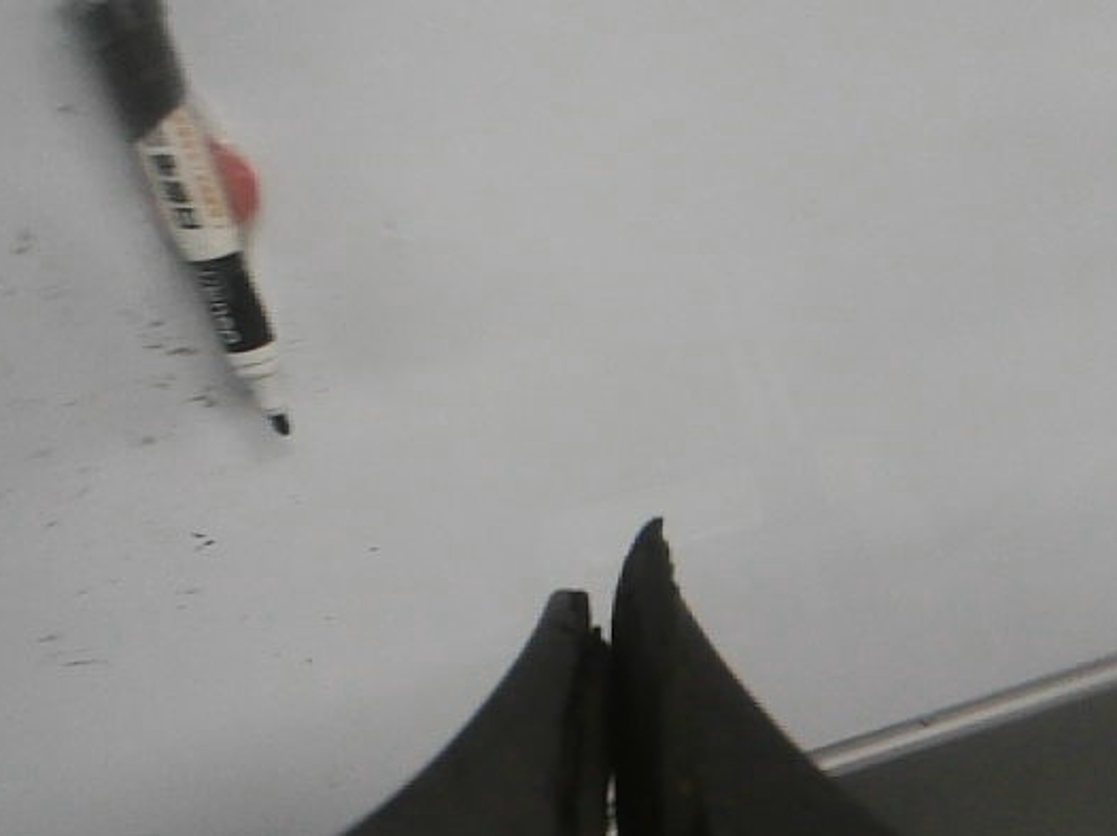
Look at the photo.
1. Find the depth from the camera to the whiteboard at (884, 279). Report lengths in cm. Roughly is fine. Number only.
37
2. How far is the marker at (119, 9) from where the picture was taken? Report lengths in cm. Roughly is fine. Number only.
25
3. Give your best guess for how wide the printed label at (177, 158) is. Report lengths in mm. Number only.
17
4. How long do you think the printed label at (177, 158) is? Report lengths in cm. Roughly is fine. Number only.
4
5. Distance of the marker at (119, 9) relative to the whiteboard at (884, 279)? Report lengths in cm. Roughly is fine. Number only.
25
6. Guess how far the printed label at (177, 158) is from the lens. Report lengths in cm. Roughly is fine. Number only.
27
